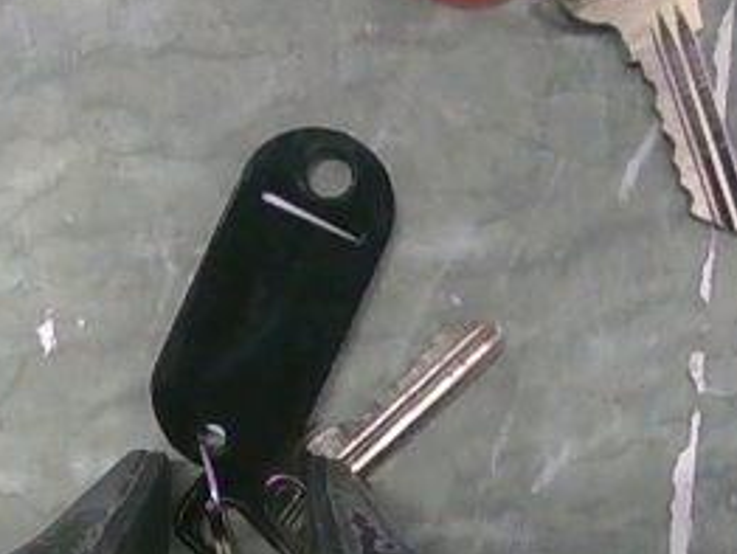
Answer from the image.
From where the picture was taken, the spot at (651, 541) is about 0.162 m away.
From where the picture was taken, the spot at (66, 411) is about 0.149 m away.
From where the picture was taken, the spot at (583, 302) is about 0.159 m away.
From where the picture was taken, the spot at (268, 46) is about 0.152 m away.
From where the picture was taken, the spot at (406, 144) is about 0.155 m away.
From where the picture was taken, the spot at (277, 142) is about 0.152 m away.
